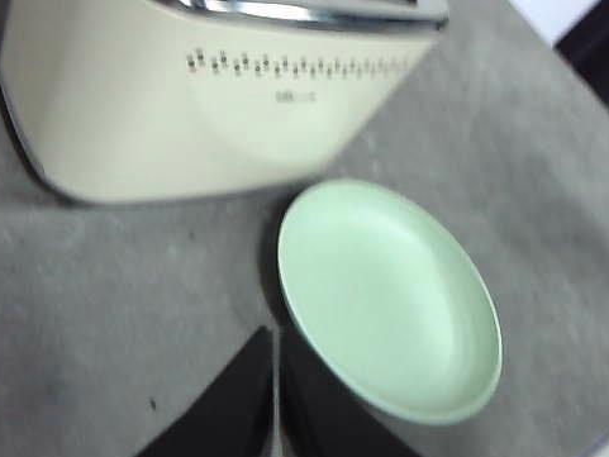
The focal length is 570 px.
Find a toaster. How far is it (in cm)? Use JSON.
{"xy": [205, 89], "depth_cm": 30.6}
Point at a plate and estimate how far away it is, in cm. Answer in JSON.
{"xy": [388, 298], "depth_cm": 46.4}
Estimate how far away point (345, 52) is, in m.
0.337
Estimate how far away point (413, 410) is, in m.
0.391
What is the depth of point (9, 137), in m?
0.389
